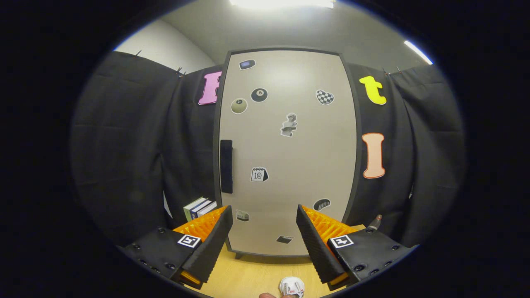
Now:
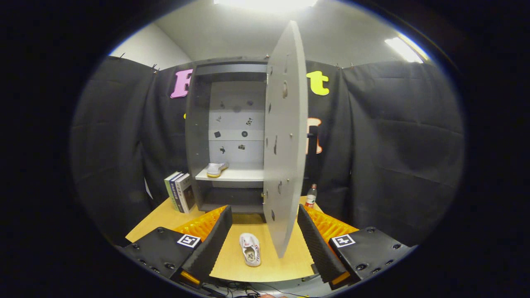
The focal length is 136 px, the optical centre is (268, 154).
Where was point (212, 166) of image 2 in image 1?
moved
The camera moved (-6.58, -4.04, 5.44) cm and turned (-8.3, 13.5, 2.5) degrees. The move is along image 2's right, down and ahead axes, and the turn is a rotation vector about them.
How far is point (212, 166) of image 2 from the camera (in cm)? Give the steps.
Match in image 1: it moved, so can't triangulate
Depth ≈ 19.0 cm
